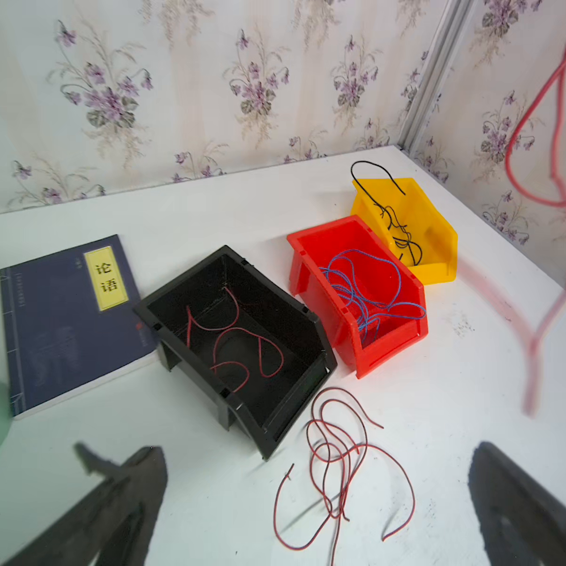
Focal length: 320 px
Verify: TCP axis passes within 2.9 centimeters of the red bin at (x=319, y=242). Answer in JSON.
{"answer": false}
In which direction and by how much should the end effector translate sideways to align with the black bin at (x=265, y=301)? (in centimeters) Answer in JSON. Positive means right.
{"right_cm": -6.0}
To center the gripper on the yellow label at (x=112, y=295), go left or right? Answer in JSON.
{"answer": "left"}
What's the fingertip-to-target distance if the target is the dark blue book at (x=80, y=338)? (in centimeters) Answer in JSON.
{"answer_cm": 35.6}
How much farther forward along the approach axis is the yellow label at (x=112, y=295) than the fingertips? (in centimeters) Answer in JSON.
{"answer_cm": 26.8}
71 centimeters forward along the gripper axis — would that still leave it short of the red bin at (x=319, y=242)? Answer in JSON.
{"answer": false}
how far forward along the gripper's axis is the black bin at (x=265, y=301) relative to the finger tips
(in centimeters) Answer in JSON.
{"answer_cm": 25.3}
